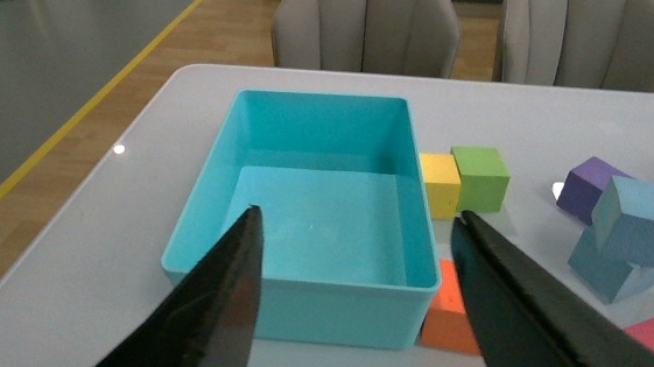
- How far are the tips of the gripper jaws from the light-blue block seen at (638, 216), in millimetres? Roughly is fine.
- 444mm
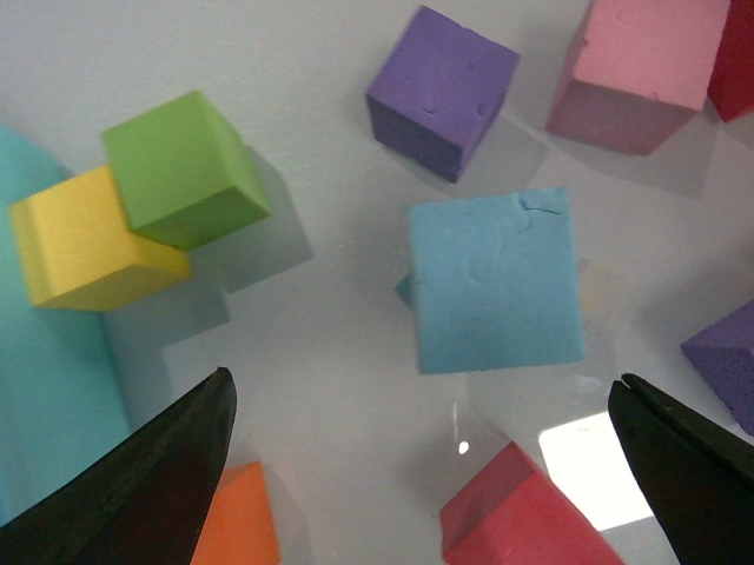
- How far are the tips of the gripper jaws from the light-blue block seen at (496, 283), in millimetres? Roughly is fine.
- 79mm
